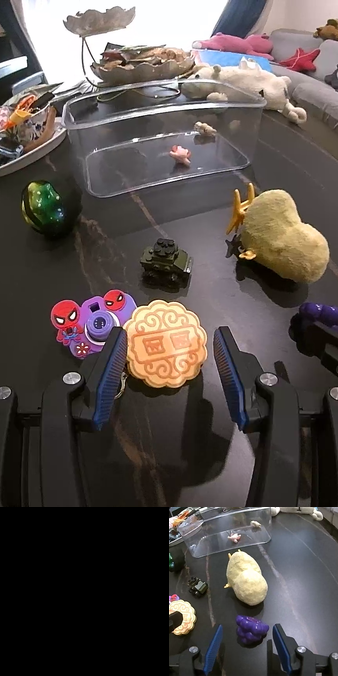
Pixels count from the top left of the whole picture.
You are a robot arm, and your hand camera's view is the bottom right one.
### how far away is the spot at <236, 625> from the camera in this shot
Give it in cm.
Close to 16.2 centimetres.

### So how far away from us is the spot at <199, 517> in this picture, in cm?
Approximately 31.0 centimetres.

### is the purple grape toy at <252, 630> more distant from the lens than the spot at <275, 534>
no

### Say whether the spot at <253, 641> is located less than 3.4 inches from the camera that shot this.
no

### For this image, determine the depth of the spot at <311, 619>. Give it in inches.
Looks like 6.0 inches.

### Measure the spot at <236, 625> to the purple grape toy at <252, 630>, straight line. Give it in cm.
My estimate is 4.4 centimetres.

